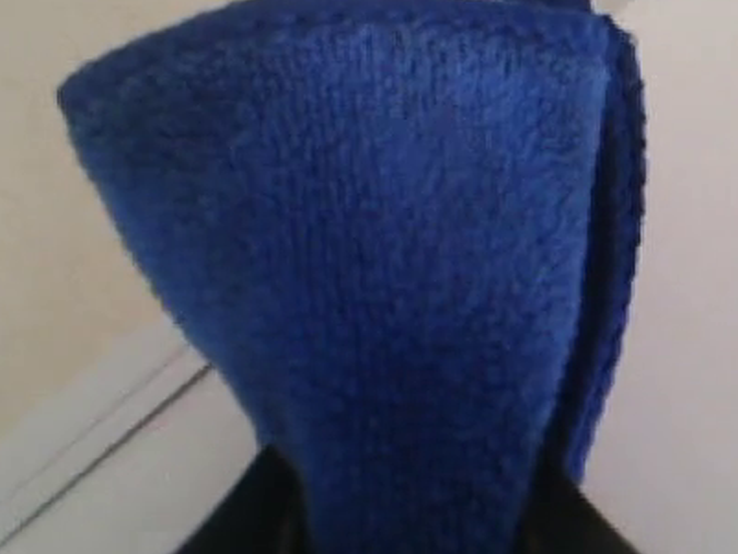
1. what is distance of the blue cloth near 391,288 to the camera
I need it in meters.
That's 0.084 m.
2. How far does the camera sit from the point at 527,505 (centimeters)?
Depth: 9.0 cm.
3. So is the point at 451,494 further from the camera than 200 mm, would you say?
No
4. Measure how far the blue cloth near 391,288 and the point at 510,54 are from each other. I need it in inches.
They're about 1.0 in apart.
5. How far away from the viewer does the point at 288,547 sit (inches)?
Around 3.3 in.
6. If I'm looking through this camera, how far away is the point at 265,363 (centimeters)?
8.7 cm from the camera.
